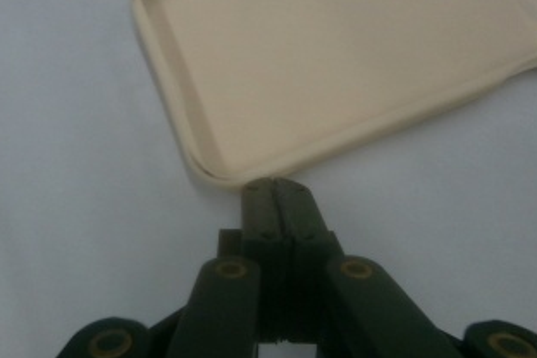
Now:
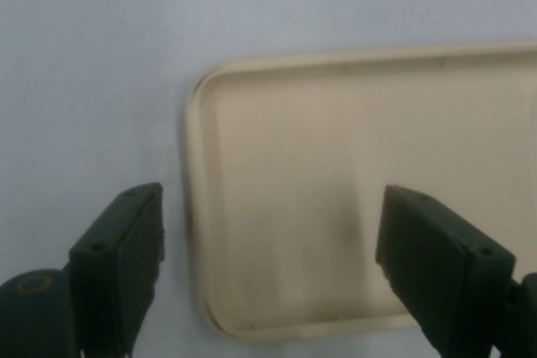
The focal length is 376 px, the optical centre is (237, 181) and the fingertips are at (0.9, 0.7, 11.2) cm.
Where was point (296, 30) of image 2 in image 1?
out of view
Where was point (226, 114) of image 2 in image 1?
[173, 10]
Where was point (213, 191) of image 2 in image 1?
[181, 80]
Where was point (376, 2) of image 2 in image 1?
out of view
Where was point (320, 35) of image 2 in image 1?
out of view
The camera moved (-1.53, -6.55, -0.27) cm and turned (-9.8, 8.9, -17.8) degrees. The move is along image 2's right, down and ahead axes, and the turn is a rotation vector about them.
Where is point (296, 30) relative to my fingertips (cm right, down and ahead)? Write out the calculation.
In image 1: out of view, so can't triangulate
Depth by eye ~ 11.9 cm
Right of the camera = (x - centre x) * depth / focal length = (296 - 237) * 11.9 / 376 = 1.9 cm
Down from the camera = (y - centre y) * depth / focal length = (30 - 181) * 11.9 / 376 = -4.8 cm
From the fingertips = (right, down, depth) - fingertips = (1.9, -4.8, 11.9) - (0.9, 0.7, 11.2) = (1.0, -5.5, 0.7) cm
Between the fingers? no
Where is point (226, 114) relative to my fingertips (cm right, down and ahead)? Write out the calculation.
In image 1: (173, 10)
Lens distortion: small
Corrected for the turn = (173, 10) rotated by (9.8, -8.9, 17.8) degrees = (176, -104)
Shift in y = -104 - 114 = -218 px
Pixels from centre = -104 - 181 = -285 px
Depth = (focal length * move down - pixels from centre * move ahead) / shift = (376 * (-6.55) - (-285) * (-0.27)) / (-218) = (-2462.8 - 76.95) / (-218) = -2539.75 / (-218) = 11.7 cm
Right of the camera = (x - centre x) * depth / focal length = (226 - 237) * 11.7 / 376 = -0.3 cm
Down from the camera = (y - centre y) * depth / focal length = (114 - 181) * 11.7 / 376 = -2.1 cm
From the fingertips = (right, down, depth) - fingertips = (-0.3, -2.1, 11.7) - (0.9, 0.7, 11.2) = (-1.2, -2.8, 0.5) cm
Between the fingers? no
